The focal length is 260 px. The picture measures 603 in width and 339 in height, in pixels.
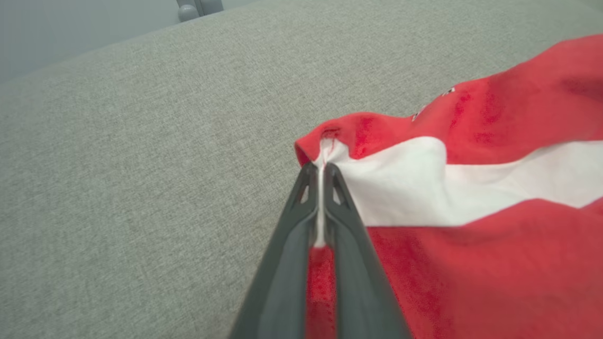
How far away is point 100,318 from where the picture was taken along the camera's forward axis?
0.382 feet

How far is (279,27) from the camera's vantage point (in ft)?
0.769

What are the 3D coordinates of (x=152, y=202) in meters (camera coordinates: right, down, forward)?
(-0.081, 0.018, 0.143)

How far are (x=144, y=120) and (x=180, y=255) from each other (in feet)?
0.324

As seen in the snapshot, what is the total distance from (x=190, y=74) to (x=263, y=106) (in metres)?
0.070

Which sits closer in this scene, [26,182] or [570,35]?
[26,182]

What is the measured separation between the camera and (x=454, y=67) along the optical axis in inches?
7.86

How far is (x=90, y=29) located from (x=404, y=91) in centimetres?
53.5

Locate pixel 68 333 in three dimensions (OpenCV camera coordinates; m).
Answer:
(-0.102, 0.072, 0.114)

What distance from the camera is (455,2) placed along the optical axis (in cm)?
26.0

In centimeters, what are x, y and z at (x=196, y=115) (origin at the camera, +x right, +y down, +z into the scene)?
(-7.1, -3.7, 17.5)

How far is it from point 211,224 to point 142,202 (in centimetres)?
4.2

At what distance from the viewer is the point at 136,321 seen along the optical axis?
11.6 centimetres

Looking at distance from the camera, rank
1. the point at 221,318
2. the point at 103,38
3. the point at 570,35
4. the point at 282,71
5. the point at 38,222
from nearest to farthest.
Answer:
1. the point at 221,318
2. the point at 38,222
3. the point at 282,71
4. the point at 570,35
5. the point at 103,38

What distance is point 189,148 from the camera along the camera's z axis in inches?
6.31

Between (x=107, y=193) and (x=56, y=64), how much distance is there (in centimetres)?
18.1

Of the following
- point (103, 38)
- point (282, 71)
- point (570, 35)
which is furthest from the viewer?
point (103, 38)

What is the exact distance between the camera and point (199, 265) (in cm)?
12.7

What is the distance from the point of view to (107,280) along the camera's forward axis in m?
0.124

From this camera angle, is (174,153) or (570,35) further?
(570,35)

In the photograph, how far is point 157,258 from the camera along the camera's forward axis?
0.422ft

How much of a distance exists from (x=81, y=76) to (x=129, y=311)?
0.649ft

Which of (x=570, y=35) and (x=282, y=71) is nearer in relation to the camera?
(x=282, y=71)
